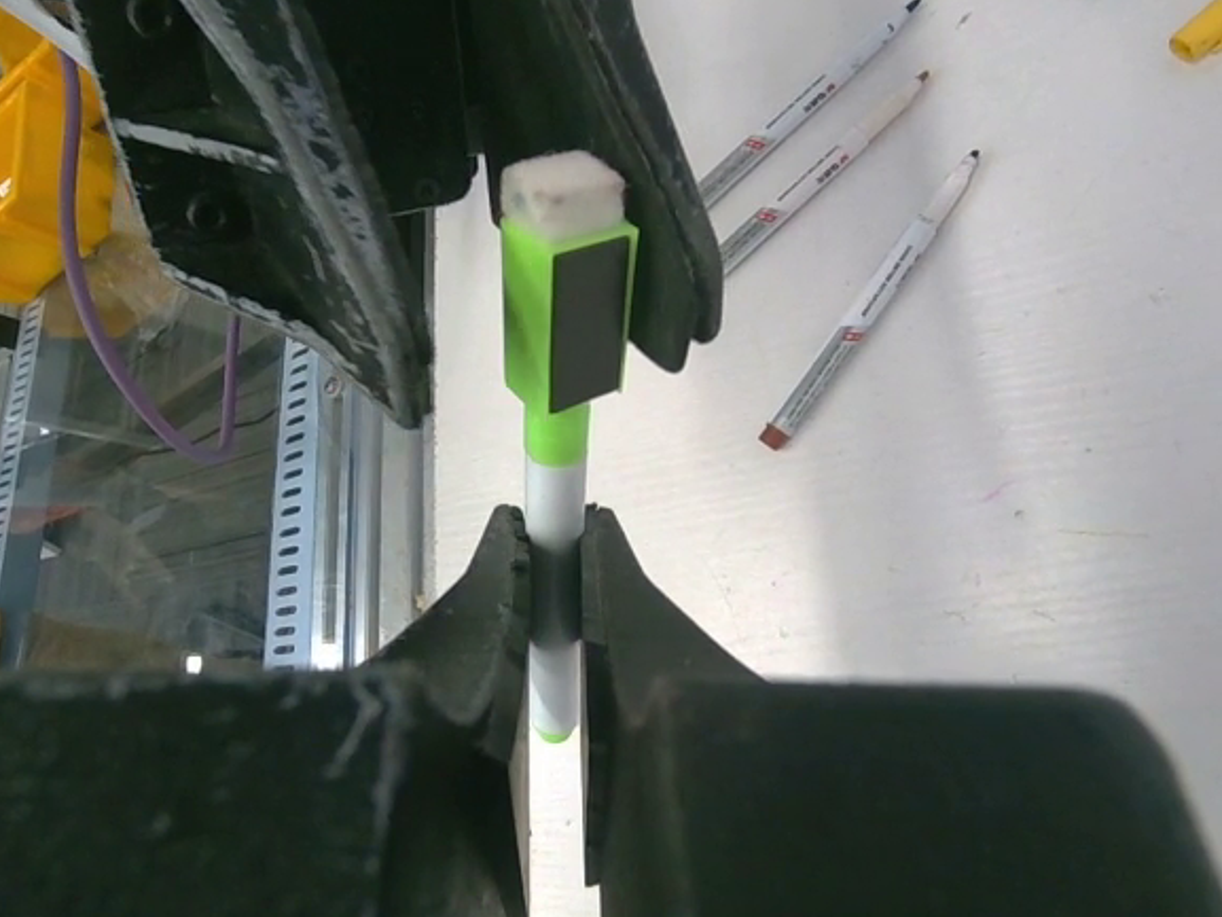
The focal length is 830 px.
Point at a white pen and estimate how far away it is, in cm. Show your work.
Location: (920, 231)
Opposite edges: (770, 445), (977, 153)
Size in the image = sqrt((977 - 770)^2 + (445 - 153)^2) = 358 px
True size: about 13.0 cm
Distance from the camera = focal length * true size / size in the image = 830 * 13.0 / 358 = 30.1 cm
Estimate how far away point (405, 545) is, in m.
0.418
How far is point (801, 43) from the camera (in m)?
0.356
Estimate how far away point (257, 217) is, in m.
0.131
